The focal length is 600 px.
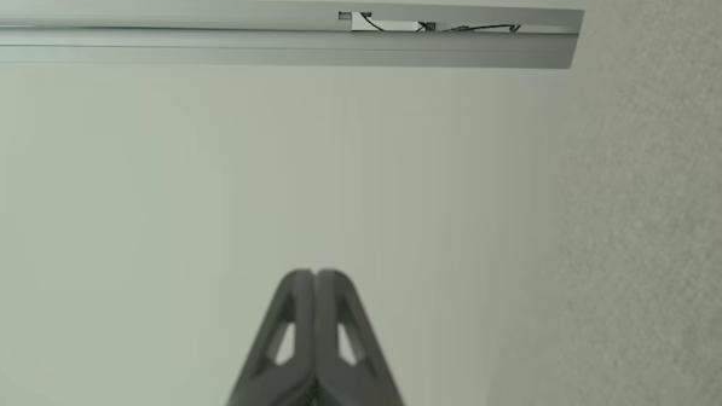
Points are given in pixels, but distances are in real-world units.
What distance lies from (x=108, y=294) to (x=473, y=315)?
1.741ft

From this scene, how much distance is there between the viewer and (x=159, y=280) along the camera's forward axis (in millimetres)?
816

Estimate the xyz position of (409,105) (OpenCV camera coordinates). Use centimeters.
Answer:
(5.4, -11.1, 69.2)

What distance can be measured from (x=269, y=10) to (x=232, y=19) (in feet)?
0.132

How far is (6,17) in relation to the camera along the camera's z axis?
629 millimetres

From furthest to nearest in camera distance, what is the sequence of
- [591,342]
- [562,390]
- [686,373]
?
[562,390] > [591,342] > [686,373]

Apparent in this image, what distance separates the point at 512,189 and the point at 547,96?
122 mm

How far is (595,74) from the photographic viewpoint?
0.330m

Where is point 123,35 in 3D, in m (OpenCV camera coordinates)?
(-0.257, -0.182, 0.642)

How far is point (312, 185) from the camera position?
743 millimetres

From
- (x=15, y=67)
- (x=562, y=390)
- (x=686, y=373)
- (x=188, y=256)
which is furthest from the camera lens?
(x=188, y=256)

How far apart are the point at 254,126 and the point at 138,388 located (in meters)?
0.520

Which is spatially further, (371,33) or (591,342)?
(371,33)

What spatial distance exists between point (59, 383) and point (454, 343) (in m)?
0.643

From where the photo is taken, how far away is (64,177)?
0.726m

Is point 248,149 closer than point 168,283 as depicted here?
Yes

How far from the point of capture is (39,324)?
853 mm

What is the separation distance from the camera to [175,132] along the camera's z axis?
699 millimetres

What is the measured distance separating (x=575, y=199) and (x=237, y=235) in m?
0.524

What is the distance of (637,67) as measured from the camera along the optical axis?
279mm

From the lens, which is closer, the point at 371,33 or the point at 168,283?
the point at 371,33

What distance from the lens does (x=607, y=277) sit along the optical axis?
0.943ft

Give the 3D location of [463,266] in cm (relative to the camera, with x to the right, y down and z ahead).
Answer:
(14.0, 8.6, 81.8)
